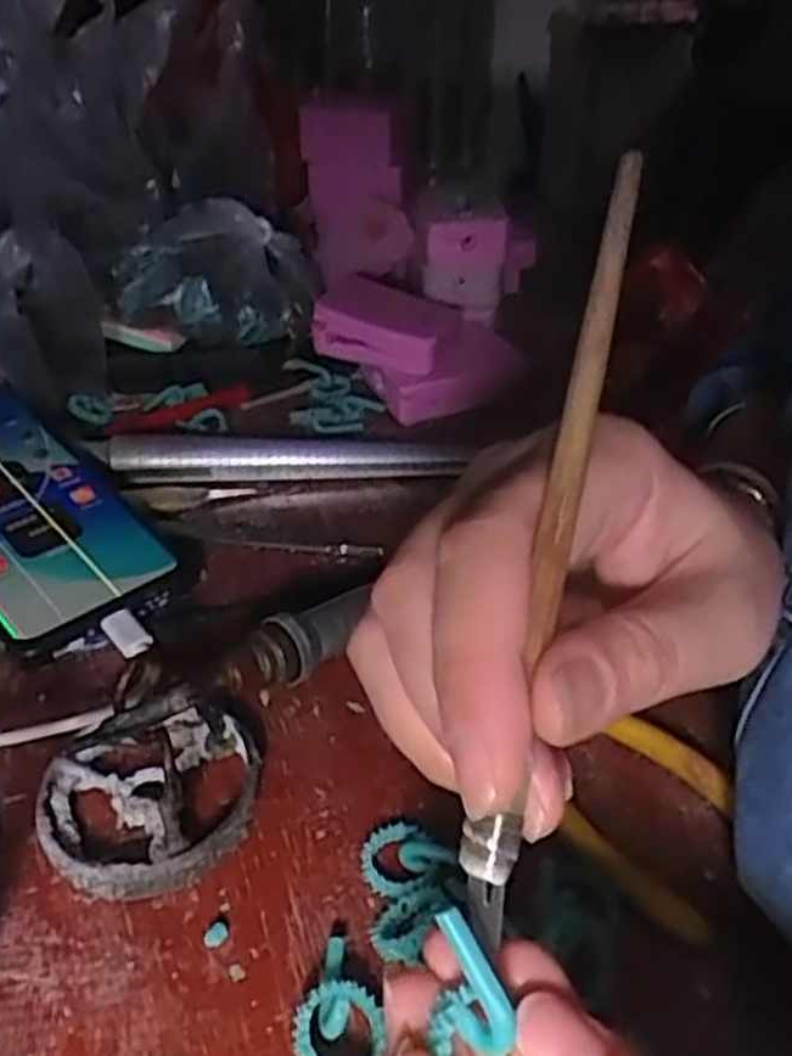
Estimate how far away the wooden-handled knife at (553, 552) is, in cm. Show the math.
Opposite edges: (624, 155), (482, 943)
Physical size parallel to the image plane ≈ 15.0 cm
Size in pixels = √((624 - 482)² + (943 - 155)²) = 801 px
Focal length ≈ 940 px
Depth = focal length · physical size / size in pixels = 940 · 15.0 / 801 = 17.6 cm
